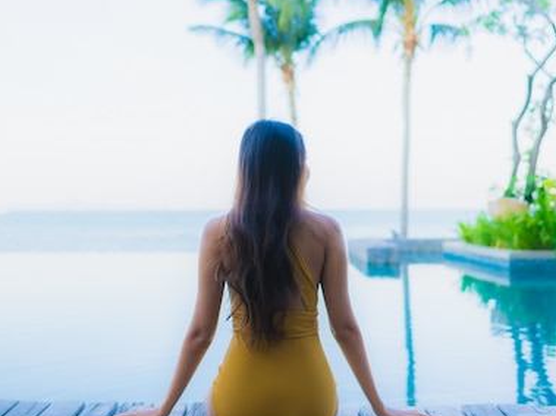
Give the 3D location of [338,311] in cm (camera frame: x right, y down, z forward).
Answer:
(19, 33, 219)

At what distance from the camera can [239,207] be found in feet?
6.61

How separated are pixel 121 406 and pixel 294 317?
1019 millimetres

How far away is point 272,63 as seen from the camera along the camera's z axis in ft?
54.7

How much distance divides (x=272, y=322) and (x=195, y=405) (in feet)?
2.89

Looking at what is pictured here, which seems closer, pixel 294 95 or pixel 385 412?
pixel 385 412

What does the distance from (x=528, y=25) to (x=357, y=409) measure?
11335mm

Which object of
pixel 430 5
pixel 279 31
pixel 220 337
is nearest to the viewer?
pixel 220 337

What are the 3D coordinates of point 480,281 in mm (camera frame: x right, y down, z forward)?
(2592, 943, 8777)

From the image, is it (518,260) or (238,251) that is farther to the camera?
(518,260)

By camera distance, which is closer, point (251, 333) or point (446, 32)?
point (251, 333)

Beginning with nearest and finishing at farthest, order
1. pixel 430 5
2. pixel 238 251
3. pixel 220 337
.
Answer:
pixel 238 251
pixel 220 337
pixel 430 5

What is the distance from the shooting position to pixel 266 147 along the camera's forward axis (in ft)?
6.42

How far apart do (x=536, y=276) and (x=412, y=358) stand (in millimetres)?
4936

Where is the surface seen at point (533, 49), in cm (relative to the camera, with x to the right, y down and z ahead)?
(469, -293, 1242)

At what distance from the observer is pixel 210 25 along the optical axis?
1494 centimetres

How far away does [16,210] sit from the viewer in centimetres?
6036

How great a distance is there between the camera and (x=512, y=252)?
937 centimetres

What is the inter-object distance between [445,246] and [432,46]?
4.13 m

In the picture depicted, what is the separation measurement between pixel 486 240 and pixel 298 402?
30.1 ft

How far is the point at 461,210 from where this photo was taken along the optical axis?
5827 centimetres

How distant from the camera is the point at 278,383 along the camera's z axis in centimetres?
210

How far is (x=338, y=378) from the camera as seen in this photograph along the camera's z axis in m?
4.54
